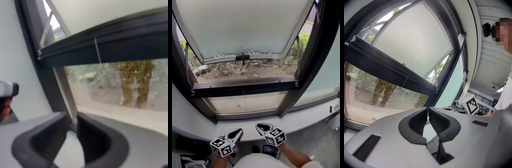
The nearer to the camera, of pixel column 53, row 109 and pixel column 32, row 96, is pixel column 32, row 96.
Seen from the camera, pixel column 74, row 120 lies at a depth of 34 inches.
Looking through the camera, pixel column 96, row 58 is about 12 inches away.
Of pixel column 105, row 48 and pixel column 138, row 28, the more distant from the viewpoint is pixel column 105, row 48.
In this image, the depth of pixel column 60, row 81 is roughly 28 inches.
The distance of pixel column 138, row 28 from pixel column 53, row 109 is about 27 inches.
